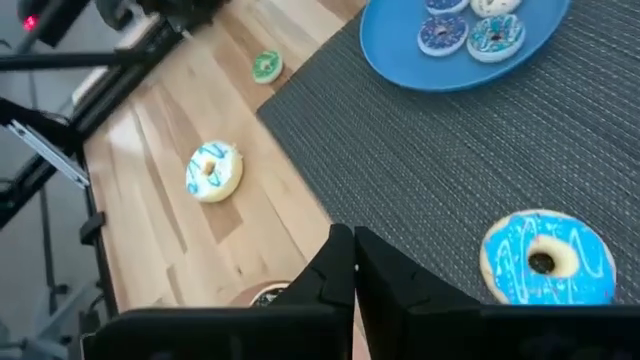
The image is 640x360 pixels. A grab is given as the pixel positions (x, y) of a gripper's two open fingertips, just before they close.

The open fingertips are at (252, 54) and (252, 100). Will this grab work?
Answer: No

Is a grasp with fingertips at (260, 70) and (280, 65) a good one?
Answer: No

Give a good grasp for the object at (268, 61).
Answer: [[252, 87], [287, 52]]

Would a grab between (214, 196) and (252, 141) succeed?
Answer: No

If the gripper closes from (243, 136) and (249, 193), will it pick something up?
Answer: No

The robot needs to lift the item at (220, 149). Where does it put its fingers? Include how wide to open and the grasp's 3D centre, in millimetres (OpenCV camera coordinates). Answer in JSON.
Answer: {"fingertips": [[205, 206], [237, 146]], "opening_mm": 90, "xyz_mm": [-131, -10, 436]}

